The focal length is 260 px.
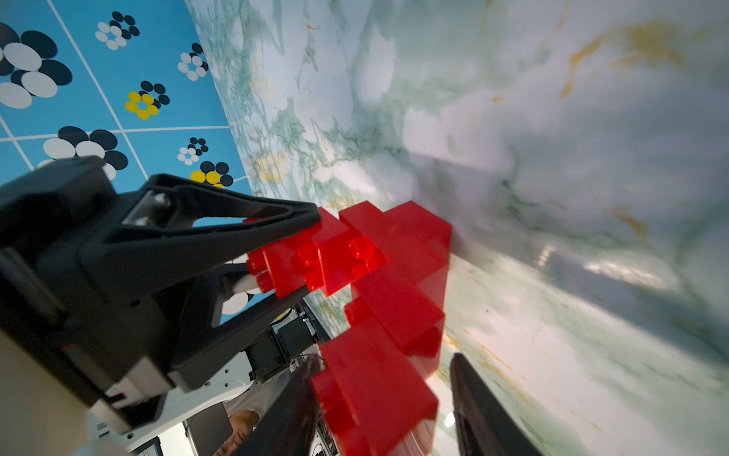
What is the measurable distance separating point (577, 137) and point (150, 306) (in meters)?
0.170

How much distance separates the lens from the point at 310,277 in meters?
0.127

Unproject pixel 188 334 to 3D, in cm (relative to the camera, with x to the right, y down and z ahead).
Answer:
(-9.0, 4.9, 12.0)

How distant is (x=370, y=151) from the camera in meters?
0.153

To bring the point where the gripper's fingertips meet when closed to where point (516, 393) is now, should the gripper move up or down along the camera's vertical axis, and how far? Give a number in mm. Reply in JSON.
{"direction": "down", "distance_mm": 28}

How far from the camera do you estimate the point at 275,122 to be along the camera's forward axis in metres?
0.271

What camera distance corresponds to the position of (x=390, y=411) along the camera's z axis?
0.211ft

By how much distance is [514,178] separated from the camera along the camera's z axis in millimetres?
91

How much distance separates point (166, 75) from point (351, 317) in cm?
64.3

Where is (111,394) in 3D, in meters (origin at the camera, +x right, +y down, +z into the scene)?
(-0.109, 0.064, 0.103)

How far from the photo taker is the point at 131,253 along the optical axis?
0.088 meters

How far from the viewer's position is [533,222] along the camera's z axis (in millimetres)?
91

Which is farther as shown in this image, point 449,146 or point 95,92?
point 95,92

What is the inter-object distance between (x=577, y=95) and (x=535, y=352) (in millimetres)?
94

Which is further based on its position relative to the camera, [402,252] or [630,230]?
[402,252]

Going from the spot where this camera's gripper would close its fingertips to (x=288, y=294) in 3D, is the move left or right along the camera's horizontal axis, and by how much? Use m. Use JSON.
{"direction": "left", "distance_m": 0.048}

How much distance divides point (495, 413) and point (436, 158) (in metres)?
0.089

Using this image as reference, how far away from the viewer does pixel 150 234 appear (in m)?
0.095

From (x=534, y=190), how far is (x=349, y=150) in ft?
0.382

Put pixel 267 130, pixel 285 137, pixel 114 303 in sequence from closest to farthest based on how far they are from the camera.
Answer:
pixel 114 303 → pixel 285 137 → pixel 267 130

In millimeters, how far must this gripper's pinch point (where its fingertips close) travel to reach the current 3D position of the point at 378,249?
43

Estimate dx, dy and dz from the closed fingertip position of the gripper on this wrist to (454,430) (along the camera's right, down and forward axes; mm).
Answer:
(57, 96, 98)

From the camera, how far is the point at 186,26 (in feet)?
1.586

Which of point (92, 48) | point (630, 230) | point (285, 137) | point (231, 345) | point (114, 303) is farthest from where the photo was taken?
point (92, 48)

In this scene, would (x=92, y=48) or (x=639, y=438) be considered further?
(x=92, y=48)

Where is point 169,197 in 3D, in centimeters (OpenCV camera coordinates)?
(-10.2, -1.2, 12.3)
